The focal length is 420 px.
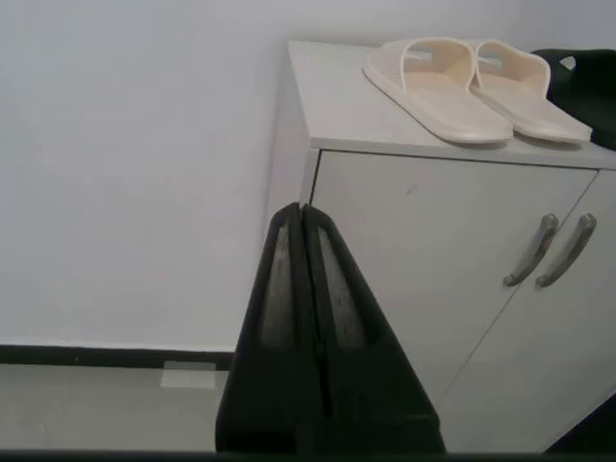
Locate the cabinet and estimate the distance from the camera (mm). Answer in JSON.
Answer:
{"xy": [422, 243], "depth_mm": 441}

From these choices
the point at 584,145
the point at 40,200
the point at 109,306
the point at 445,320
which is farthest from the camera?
the point at 109,306

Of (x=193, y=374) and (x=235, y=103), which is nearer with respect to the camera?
(x=235, y=103)

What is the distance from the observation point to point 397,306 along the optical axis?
50.3 centimetres

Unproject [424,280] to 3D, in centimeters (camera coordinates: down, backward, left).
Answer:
(5.5, -47.9, -12.8)

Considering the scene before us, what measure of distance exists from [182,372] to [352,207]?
793mm

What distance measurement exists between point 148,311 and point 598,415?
870mm

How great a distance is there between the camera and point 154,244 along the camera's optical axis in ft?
2.536

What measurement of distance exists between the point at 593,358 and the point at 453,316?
0.877ft

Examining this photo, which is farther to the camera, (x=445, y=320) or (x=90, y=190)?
(x=90, y=190)

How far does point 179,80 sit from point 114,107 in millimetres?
109

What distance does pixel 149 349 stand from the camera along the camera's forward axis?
37.48 inches

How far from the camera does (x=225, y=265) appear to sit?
0.827 metres

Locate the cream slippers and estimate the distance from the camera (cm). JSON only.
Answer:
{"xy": [474, 87], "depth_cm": 45.1}

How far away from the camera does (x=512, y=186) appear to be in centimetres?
41.3

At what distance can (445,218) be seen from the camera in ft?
1.393

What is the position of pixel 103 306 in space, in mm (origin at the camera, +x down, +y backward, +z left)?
(163, -858, 445)

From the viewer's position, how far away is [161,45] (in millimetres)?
567

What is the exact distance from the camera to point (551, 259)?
1.588 feet
